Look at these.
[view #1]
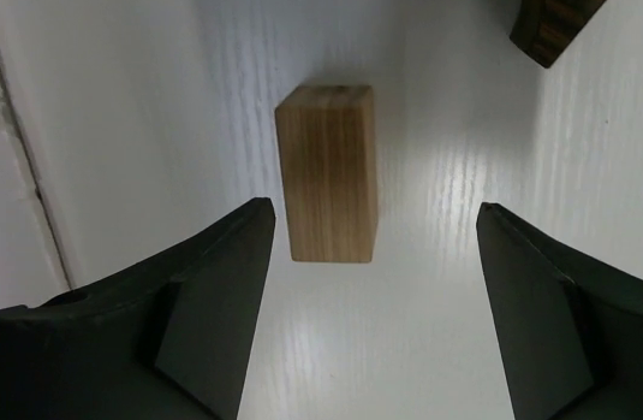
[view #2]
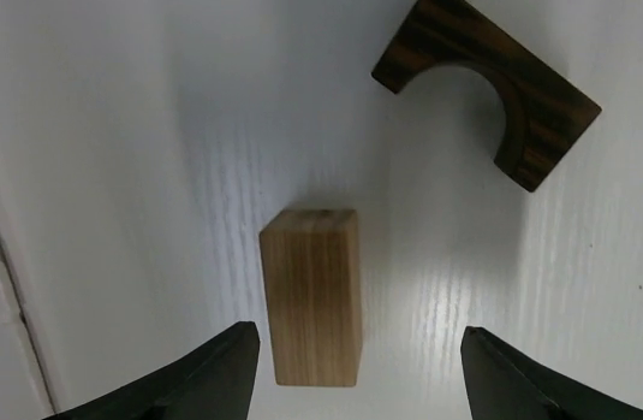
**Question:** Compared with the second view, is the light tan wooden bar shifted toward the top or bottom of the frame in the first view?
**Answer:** Top

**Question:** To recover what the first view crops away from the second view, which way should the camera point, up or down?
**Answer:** Up

